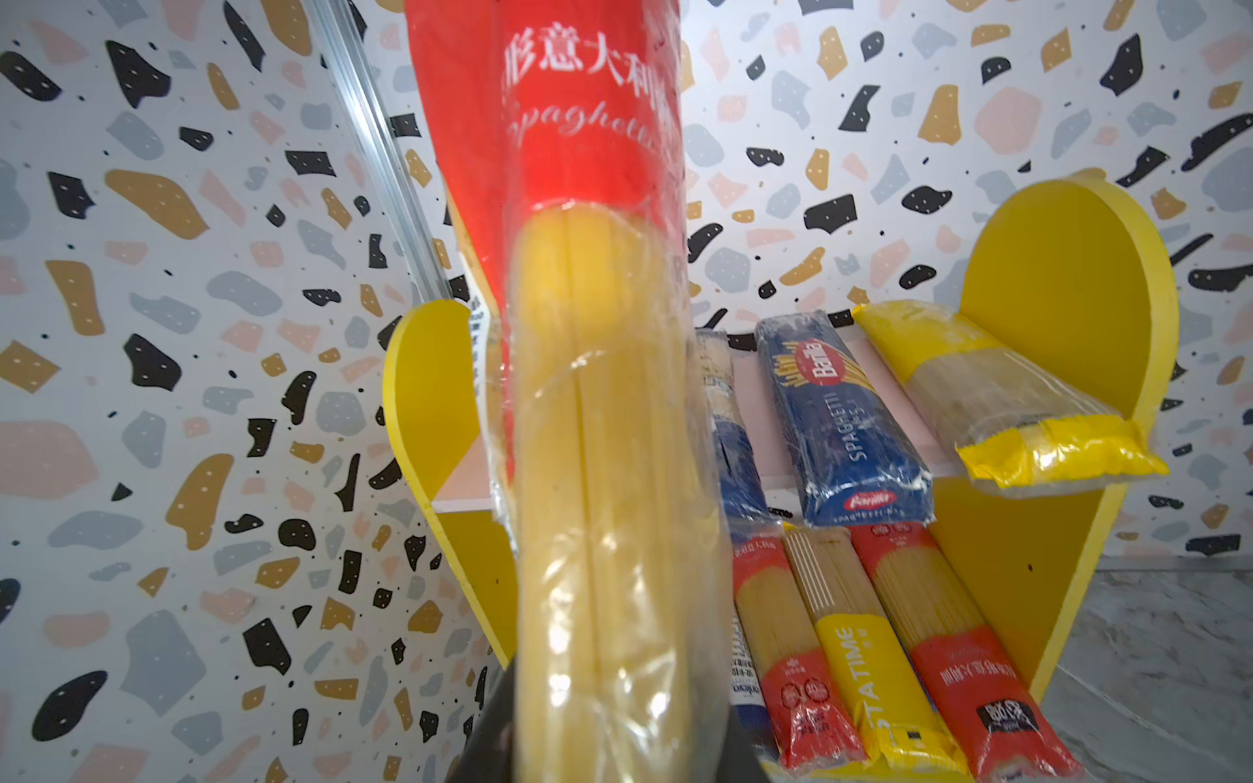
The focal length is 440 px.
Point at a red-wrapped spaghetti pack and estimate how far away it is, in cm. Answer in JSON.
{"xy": [989, 710], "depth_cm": 36.0}
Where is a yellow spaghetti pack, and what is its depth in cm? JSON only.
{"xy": [902, 729], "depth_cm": 37.0}
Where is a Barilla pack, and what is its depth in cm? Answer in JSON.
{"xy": [863, 477], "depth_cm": 24.5}
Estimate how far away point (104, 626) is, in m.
0.316
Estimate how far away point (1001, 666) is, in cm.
38.5
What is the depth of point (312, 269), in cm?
48.5
